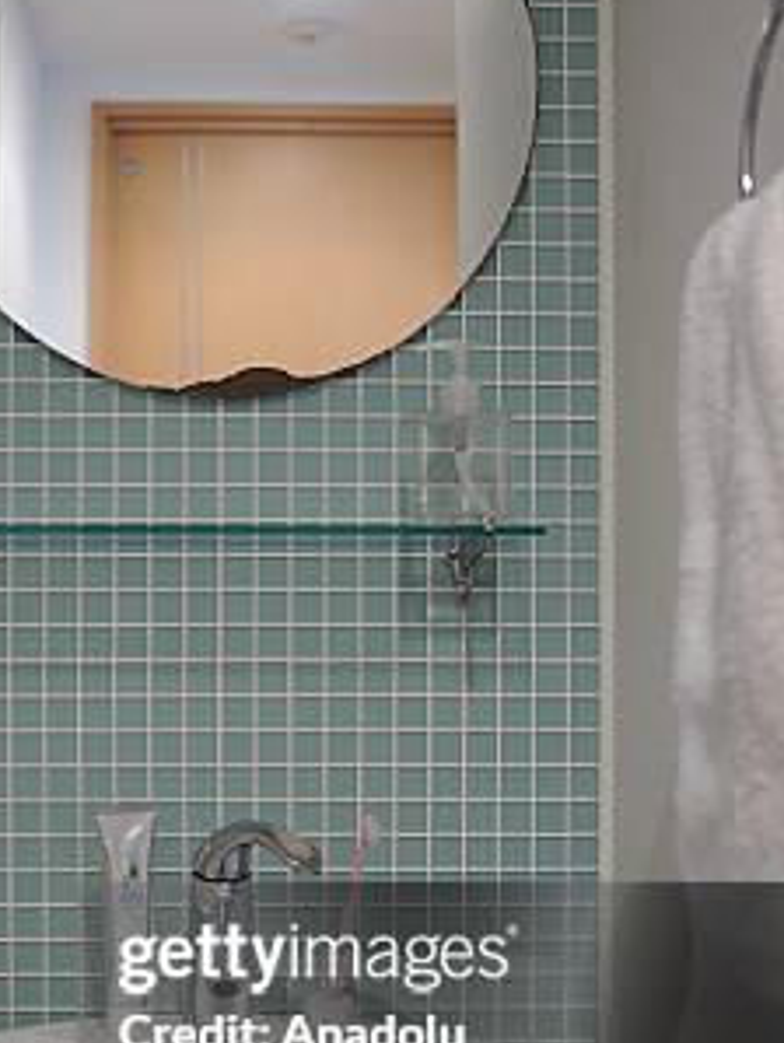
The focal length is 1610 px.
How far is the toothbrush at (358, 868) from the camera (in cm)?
149.8
